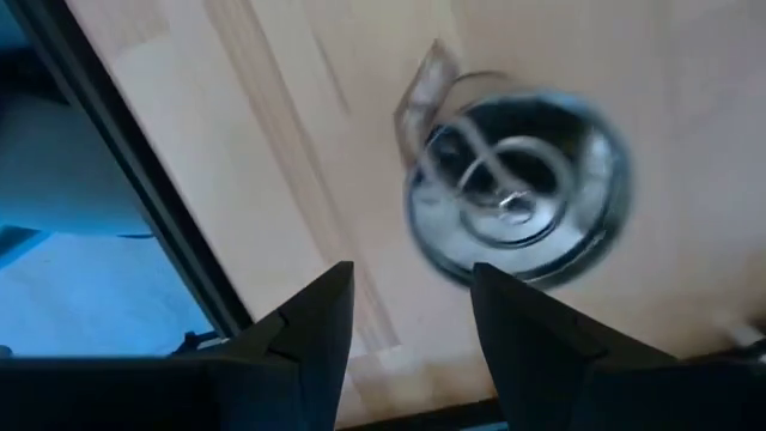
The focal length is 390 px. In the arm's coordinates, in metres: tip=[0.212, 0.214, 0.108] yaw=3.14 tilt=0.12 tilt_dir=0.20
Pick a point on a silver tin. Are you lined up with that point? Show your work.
Silver tin: pixel (515, 190)
Where the gripper would land: (424, 167)
Offset right in the picture ≈ 0.051 m
Offset up in the picture ≈ -0.010 m
Picture right, in the arm's axes = (cos(yaw), sin(yaw)) = (cos(3.14), sin(3.14)) = (-1.000, 0.002)
Picture up, in the arm's axes = (-sin(yaw), cos(yaw)) = (-0.002, -1.000)
Move = offset right × picture right + offset up × picture up = 0.051 × (-1.000, 0.002) + (-0.010) × (-0.002, -1.000) = (-0.051, 0.010) m
New position = tip + move = (0.212, 0.214) + (-0.051, 0.010) = (0.161, 0.224) m
Length of the move = √((-0.051)² + 0.010²) = 0.052 m
Lined up (within 0.02 m)? 0.052 ≥ 0.02, so no
